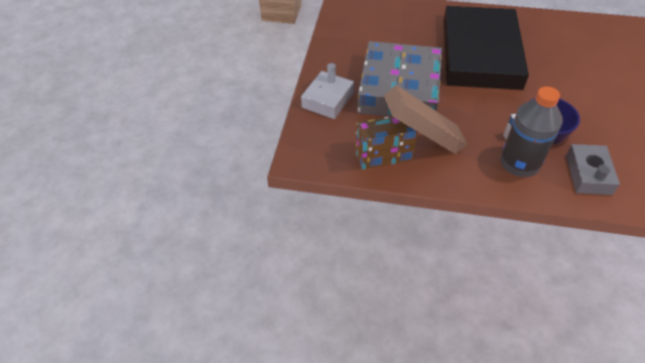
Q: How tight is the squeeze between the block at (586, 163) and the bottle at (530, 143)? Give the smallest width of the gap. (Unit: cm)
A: 4.4cm
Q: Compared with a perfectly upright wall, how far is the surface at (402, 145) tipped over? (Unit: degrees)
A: 0 degrees
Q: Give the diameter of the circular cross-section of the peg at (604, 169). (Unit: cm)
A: 1.7cm
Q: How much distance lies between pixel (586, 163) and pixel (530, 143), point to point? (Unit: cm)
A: 11.4cm
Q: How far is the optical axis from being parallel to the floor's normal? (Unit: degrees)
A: 39 degrees
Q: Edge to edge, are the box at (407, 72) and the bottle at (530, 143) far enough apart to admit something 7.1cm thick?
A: Yes
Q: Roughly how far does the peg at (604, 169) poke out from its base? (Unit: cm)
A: 1.7cm
